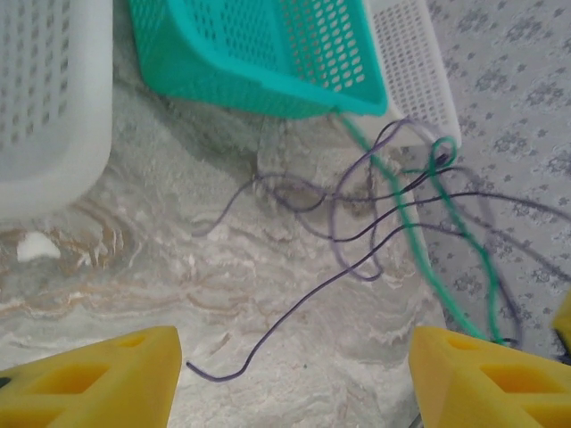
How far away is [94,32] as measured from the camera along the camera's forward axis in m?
0.15

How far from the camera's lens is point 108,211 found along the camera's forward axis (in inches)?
9.52

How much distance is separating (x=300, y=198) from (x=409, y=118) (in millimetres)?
329

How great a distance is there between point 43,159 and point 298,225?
27.2 centimetres

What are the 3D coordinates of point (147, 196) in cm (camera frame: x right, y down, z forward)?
(-10.8, -1.4, 26.6)

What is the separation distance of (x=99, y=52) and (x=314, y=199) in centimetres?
29.5

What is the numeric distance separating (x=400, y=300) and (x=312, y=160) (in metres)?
0.25

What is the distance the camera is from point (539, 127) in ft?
1.87

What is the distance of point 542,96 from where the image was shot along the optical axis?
56.5 cm

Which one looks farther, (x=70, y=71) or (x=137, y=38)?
(x=137, y=38)

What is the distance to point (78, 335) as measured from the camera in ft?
0.69

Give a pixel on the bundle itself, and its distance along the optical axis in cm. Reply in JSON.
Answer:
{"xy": [404, 223], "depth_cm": 58.7}

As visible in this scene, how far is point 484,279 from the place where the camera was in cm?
63.9

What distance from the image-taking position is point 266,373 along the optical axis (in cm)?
30.8

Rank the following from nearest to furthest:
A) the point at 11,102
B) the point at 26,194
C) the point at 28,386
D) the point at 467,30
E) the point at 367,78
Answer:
the point at 28,386, the point at 26,194, the point at 11,102, the point at 367,78, the point at 467,30

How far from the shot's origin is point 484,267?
2.096 ft

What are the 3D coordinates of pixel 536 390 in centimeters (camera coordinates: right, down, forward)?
(4.7, 3.4, 6.6)

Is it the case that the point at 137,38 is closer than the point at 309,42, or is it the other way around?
the point at 137,38

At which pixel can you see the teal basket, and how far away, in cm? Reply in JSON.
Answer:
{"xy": [268, 45], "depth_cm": 41.8}
